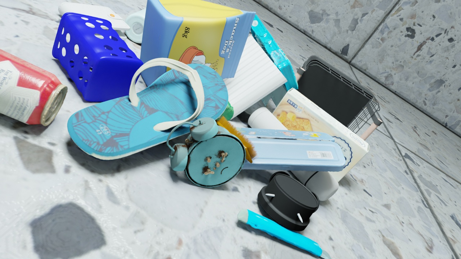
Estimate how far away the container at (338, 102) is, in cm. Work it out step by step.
Edges: (299, 67), (380, 125)
Physical size parallel to the image plane ≈ 26.1 cm
Size in pixels = √((380 - 299)² + (125 - 67)²) = 100 px
Focal length ≈ 330 px
Distance = focal length × physical size / size in pixels = 330 × 26.1 / 100 = 86.1 cm
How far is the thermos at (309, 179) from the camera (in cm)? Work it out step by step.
Edges: (253, 112), (332, 195)
Physical size parallel to the image plane ≈ 22.9 cm
Size in pixels = √((332 - 253)² + (195 - 112)²) = 115 px
Distance = focal length × physical size / size in pixels = 330 × 22.9 / 115 = 65.7 cm
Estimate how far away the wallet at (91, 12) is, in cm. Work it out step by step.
Edges: (58, 8), (129, 27)
Physical size parallel to the image plane ≈ 15.3 cm
Size in pixels = √((129 - 58)² + (27 - 8)²) = 73 px
Distance = focal length × physical size / size in pixels = 330 × 15.3 / 73 = 69.2 cm
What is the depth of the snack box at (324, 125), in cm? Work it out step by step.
Edges: (284, 95), (354, 165)
Physical size parallel to the image plane ≈ 21.9 cm
Size in pixels = √((354 - 284)² + (165 - 95)²) = 99 px
Distance = focal length × physical size / size in pixels = 330 × 21.9 / 99 = 73.0 cm
